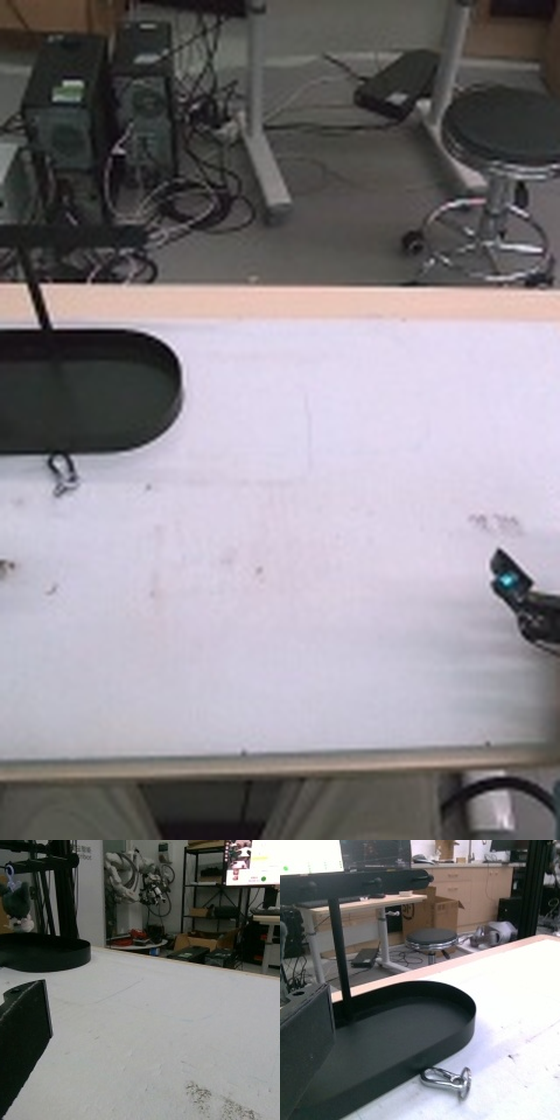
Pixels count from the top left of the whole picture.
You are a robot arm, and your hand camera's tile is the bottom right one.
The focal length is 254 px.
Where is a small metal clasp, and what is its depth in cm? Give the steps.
Position in the image: (447, 1079)
Edge pixels: (421, 1082), (470, 1084)
Size in pixels = √((470 - 421)² + (1084 - 1082)²) = 49 px
Physical size ≈ 4.9 cm
Distance = focal length · physical size / size in pixels = 254 · 4.9 / 49 = 25.4 cm
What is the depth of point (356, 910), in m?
1.424
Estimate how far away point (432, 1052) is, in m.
0.269
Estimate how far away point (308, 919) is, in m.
1.665
